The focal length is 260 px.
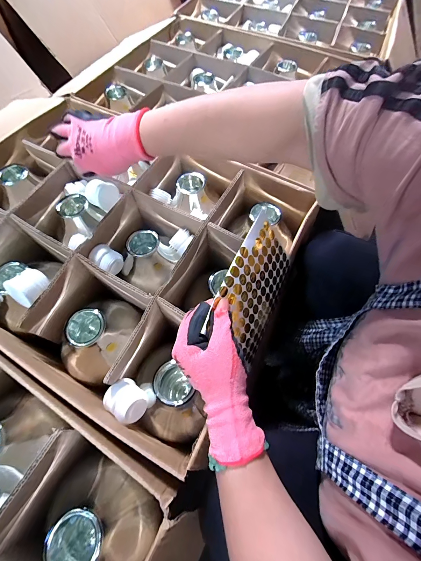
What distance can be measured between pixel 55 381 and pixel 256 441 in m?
0.250

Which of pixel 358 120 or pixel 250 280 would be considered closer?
pixel 358 120

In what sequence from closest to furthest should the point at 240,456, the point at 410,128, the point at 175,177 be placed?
the point at 410,128 → the point at 240,456 → the point at 175,177

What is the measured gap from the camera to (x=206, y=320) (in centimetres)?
26.4

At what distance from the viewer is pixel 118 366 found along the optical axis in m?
0.314

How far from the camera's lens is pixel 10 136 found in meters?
0.499

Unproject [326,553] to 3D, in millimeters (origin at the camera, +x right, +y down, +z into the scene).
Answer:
(108, 253, 240)

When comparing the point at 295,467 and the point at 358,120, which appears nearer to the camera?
the point at 358,120

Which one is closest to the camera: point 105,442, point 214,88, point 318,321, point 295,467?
point 105,442

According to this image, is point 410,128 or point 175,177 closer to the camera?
point 410,128

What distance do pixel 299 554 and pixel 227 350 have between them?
0.177 m

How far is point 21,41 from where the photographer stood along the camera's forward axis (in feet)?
2.384

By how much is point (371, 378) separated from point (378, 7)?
3.620 ft

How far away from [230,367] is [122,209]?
1.058 ft

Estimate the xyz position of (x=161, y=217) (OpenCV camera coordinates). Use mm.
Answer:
(-87, -111, 456)

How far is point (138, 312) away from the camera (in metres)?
0.429

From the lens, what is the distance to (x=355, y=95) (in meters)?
0.211

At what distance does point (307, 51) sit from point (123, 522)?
3.207 ft

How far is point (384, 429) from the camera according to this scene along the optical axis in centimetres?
23.8

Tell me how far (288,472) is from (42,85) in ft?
3.219

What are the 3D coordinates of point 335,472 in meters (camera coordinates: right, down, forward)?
(0.120, 0.185, 0.248)

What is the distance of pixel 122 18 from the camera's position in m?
0.842

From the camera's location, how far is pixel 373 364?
258mm
